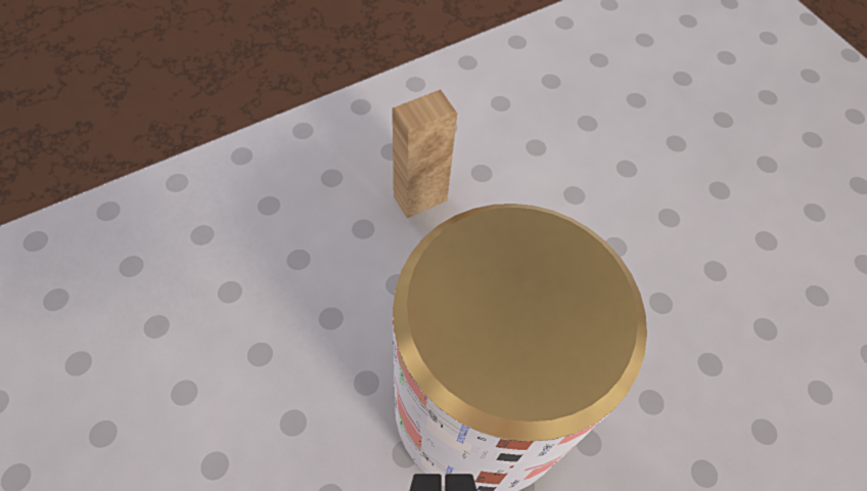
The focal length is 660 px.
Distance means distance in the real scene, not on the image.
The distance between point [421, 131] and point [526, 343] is 12 cm.
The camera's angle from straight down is 29°.
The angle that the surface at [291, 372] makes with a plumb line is 90°.
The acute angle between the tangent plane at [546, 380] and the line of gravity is 90°.
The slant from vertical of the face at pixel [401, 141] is 0°.
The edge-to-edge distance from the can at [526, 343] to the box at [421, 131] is 6 cm.
